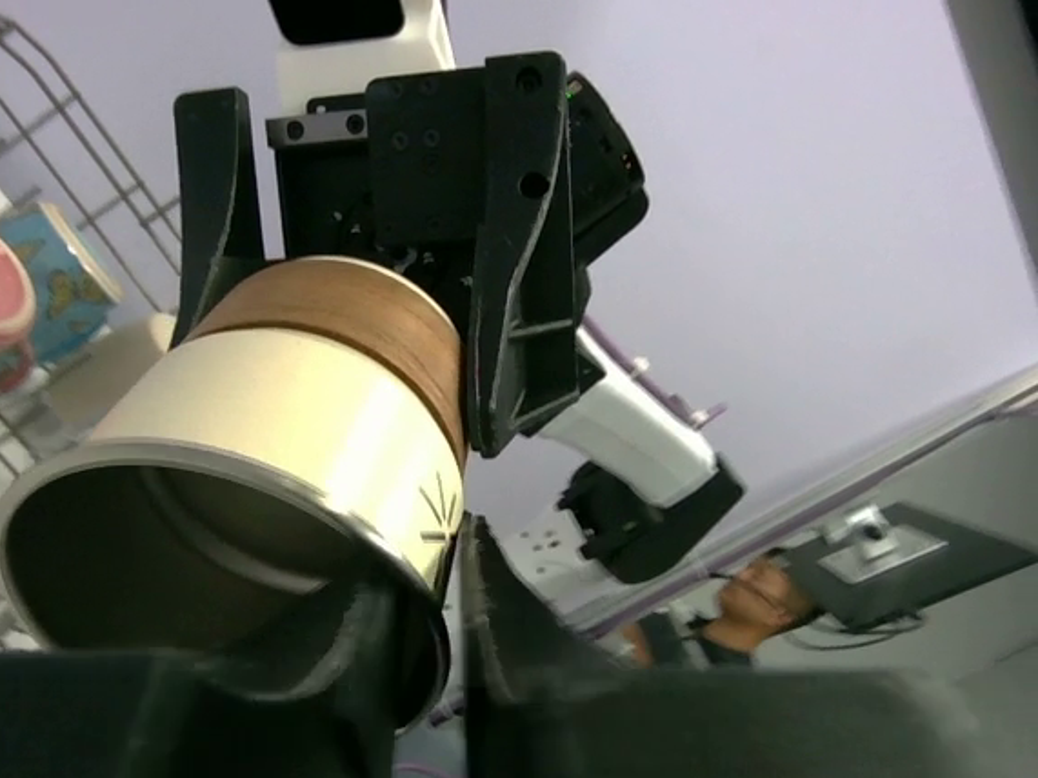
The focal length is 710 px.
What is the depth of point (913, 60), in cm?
76.2
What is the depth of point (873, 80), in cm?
76.6
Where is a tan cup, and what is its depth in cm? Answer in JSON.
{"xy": [284, 455], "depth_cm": 10.6}
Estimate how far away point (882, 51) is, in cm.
75.7
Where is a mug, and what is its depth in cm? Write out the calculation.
Location: (79, 295)
Endpoints: (39, 205), (84, 345)
Size in pixels = √((84 - 39)² + (345 - 205)²) = 147 px
Physical size ≈ 10.0 cm
Depth = focal length × physical size / size in pixels = 710 × 10.0 / 147 = 48.3 cm
